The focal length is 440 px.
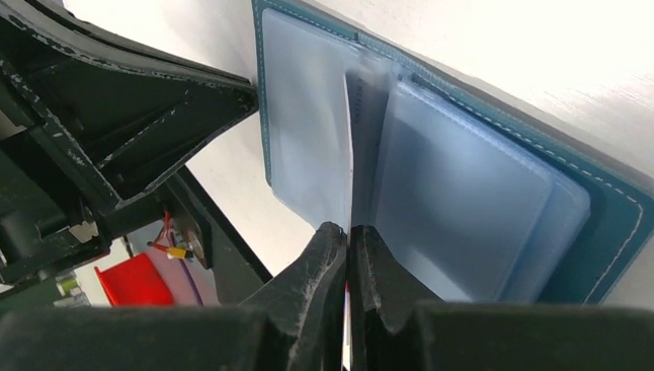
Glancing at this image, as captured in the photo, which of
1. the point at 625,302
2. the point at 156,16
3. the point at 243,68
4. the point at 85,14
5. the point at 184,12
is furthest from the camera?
the point at 85,14

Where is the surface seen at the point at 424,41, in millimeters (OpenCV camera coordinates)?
(29, -43, 127)

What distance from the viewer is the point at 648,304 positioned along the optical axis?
10.4 centimetres

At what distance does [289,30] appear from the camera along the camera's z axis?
0.17m

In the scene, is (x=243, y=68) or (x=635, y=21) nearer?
(x=635, y=21)

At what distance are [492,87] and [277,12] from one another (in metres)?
0.10

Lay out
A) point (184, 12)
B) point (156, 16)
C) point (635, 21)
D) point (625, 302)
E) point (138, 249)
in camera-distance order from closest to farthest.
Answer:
1. point (635, 21)
2. point (625, 302)
3. point (184, 12)
4. point (156, 16)
5. point (138, 249)

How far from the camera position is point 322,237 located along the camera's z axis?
0.12 m

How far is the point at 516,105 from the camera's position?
11.2 centimetres

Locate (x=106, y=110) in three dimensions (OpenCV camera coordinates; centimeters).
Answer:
(-8.9, -3.0, 18.1)

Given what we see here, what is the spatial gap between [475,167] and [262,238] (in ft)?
0.68

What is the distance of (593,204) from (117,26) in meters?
0.39

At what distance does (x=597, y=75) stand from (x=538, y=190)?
0.03 meters

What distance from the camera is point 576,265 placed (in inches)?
4.28

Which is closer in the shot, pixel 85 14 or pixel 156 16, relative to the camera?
pixel 156 16

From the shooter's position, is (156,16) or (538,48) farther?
(156,16)

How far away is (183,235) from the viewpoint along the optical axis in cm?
45.0

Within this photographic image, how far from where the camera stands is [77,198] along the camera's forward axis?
18.3cm

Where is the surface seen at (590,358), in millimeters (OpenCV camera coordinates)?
(19, 12, 30)

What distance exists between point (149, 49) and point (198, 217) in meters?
0.22

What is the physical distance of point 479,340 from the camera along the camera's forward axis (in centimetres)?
3.2

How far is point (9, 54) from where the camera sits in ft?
0.49
